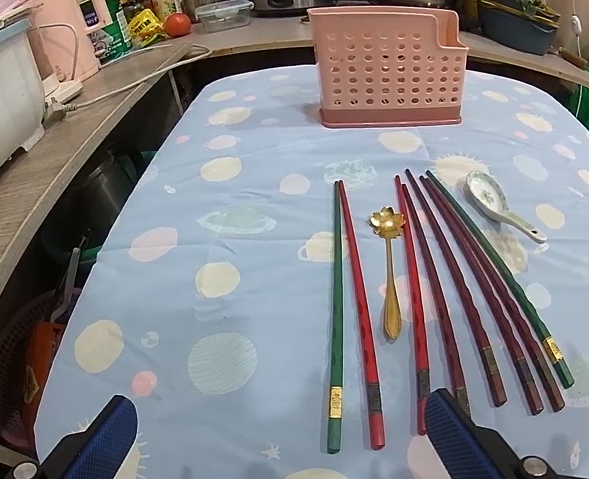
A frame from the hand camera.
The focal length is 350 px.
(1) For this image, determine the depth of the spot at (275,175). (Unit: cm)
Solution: 35.5
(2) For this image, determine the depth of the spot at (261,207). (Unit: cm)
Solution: 32.1
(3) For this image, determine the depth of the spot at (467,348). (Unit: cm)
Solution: 20.5
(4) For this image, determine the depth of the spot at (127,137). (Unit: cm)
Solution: 68.1
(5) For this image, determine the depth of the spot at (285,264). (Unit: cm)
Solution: 27.0
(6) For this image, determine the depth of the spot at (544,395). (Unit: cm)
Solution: 17.1
